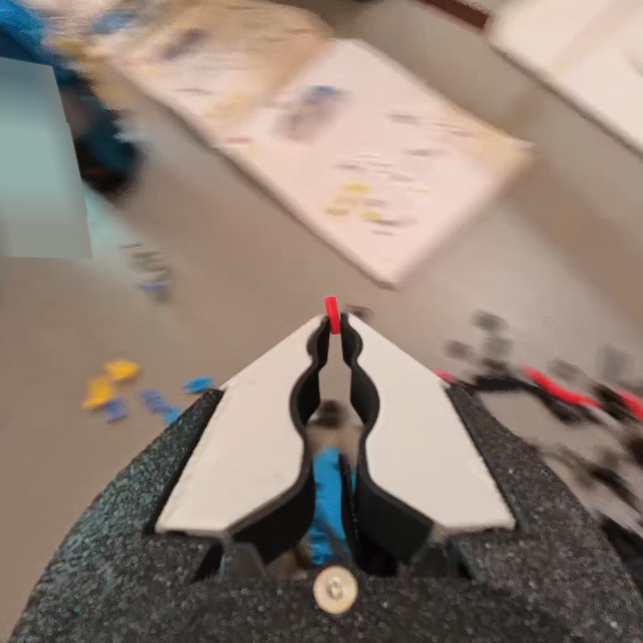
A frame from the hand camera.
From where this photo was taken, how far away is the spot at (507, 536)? 5.7cm.
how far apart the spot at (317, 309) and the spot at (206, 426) 15.5cm.
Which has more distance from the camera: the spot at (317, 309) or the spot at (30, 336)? The spot at (30, 336).
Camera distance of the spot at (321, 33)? 32.7cm.
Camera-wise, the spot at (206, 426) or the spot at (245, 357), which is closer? The spot at (206, 426).
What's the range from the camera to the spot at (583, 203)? 21.8cm.
